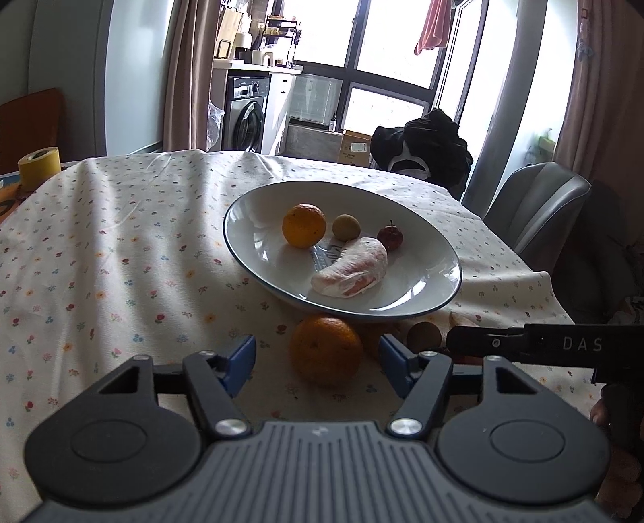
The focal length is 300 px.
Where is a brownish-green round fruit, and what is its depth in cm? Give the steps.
Location: (345, 225)
Edge pixels: (332, 231), (359, 223)
Span in the image = √((359 − 332)² + (231 − 223)²) = 28 px
Actual span ≈ 2.7 cm
Depth = focal length × actual span / span in the image = 300 × 2.7 / 28 = 28.9 cm
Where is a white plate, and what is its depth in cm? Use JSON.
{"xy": [421, 280], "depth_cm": 25.0}
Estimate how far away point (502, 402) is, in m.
0.060
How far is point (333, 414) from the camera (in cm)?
15.3
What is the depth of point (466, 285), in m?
0.275
